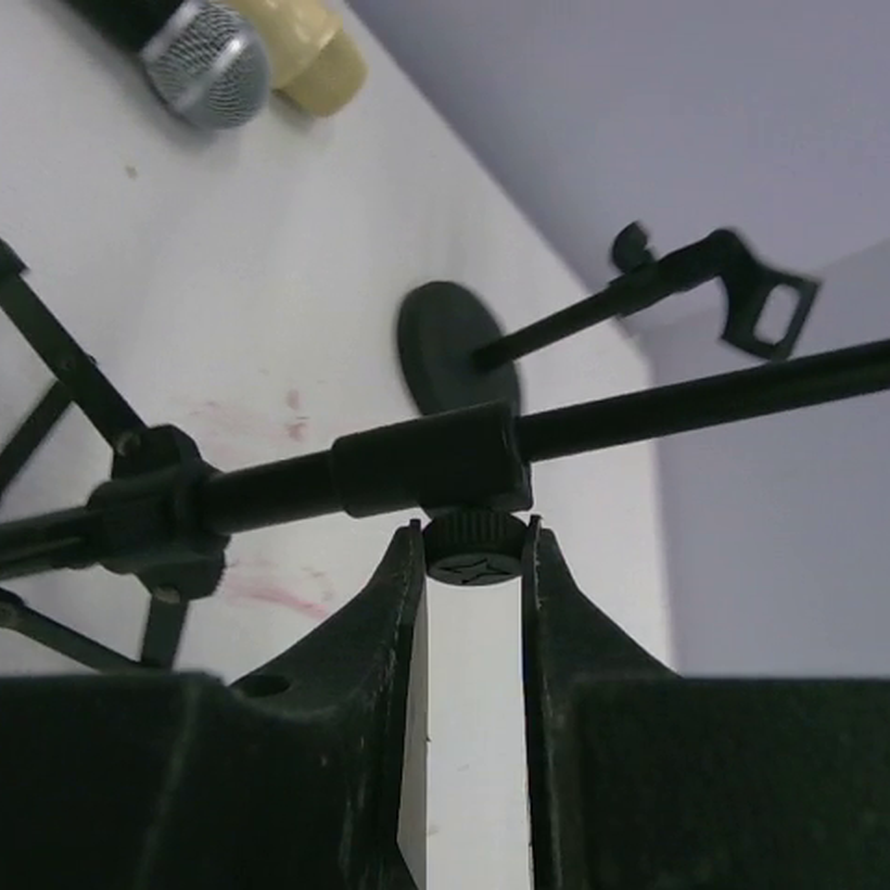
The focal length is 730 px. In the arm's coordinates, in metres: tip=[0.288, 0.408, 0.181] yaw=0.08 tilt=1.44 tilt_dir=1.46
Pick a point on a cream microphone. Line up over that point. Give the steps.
Cream microphone: pixel (317, 65)
Going straight down, the gripper lands at: (98, 642)
Offset right in the image ≈ 0.031 m
Offset up in the image ≈ 0.299 m
Image right, in the arm's axes = (cos(yaw), sin(yaw)) = (cos(0.08), sin(0.08)) = (0.997, 0.080)
Image up, in the arm's axes = (-sin(yaw), cos(yaw)) = (-0.080, 0.997)
Move = offset right * image right + offset up * image up = 0.031 * (0.997, 0.080) + 0.299 * (-0.080, 0.997) = (0.007, 0.301) m
New position = tip + move = (0.288, 0.408) + (0.007, 0.301) = (0.295, 0.709) m
Distance to move = sqrt(0.007^2 + 0.301^2) = 0.301 m
Lined up before moving (within 0.02 m)? 0.301 >= 0.02, so no
